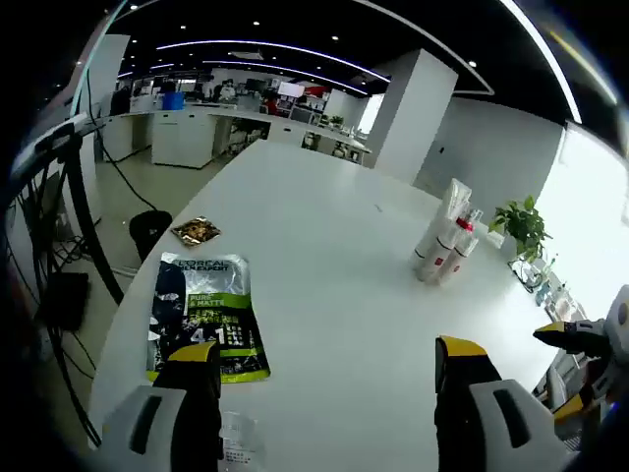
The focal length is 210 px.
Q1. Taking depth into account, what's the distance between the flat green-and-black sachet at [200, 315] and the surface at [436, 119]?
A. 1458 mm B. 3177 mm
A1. B

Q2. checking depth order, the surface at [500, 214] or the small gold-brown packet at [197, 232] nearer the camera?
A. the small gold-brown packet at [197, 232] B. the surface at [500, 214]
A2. A

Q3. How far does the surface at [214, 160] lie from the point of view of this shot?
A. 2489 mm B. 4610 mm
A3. A

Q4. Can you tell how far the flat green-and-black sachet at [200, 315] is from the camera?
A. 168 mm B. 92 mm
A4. A

